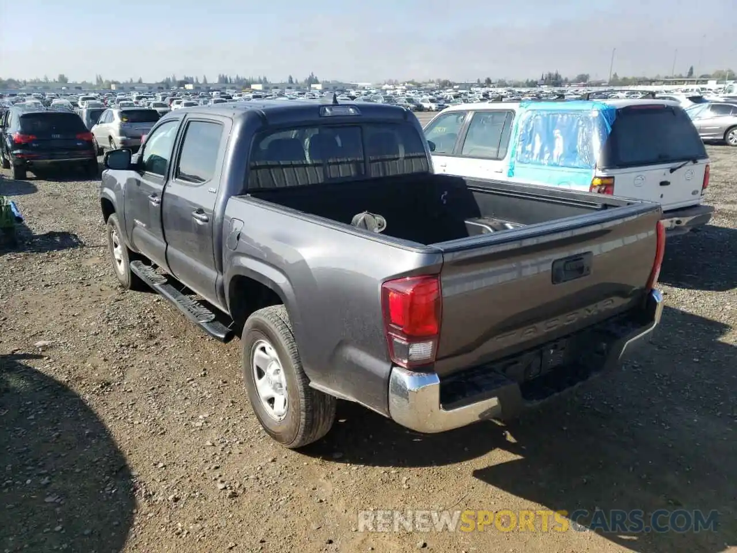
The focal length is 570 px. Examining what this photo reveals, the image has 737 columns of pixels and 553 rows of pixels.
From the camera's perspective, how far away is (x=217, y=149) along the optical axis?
13.3 ft

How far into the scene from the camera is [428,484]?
3.22 m

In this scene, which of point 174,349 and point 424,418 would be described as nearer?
point 424,418

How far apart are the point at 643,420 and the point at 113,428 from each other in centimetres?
348

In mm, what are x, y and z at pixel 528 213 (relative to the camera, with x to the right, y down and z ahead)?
(1151, -450, 4141)

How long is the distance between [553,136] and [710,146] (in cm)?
1701

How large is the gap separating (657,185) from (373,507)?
16.7 ft

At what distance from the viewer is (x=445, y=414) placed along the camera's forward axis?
2557 mm

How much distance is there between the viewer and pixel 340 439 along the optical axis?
3.64m

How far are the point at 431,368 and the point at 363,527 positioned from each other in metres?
0.98

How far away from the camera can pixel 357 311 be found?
266 cm

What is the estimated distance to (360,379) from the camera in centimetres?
274

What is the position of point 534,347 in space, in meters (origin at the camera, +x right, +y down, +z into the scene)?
(0.87, 0.37, 3.02)

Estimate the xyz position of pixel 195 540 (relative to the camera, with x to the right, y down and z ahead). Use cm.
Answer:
(-85, 130, 283)

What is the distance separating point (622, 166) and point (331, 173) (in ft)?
11.3

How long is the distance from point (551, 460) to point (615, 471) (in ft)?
1.16

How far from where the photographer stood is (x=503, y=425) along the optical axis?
3.76 meters

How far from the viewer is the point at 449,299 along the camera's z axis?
2508 millimetres

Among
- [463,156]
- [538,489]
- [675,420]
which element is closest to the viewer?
[538,489]

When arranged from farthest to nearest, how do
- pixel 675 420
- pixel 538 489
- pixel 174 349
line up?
pixel 174 349 → pixel 675 420 → pixel 538 489

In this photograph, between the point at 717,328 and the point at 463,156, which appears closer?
the point at 717,328

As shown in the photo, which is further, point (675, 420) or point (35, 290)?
point (35, 290)

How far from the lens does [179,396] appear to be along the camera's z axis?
4.15m
